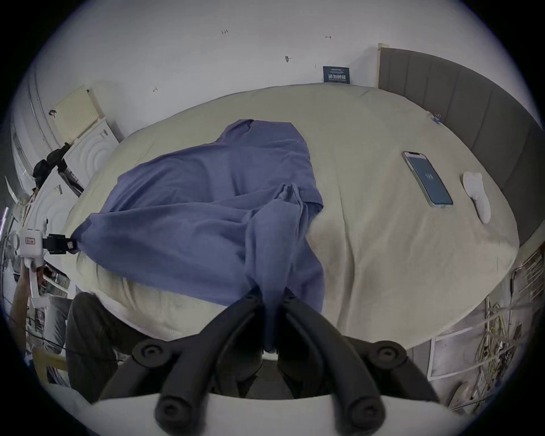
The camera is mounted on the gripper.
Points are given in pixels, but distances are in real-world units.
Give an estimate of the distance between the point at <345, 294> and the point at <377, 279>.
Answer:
roughly 44mm
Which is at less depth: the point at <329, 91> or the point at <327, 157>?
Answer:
the point at <327, 157>
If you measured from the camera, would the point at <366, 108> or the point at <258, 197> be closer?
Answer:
the point at <258, 197>
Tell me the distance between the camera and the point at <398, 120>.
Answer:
roughly 328mm
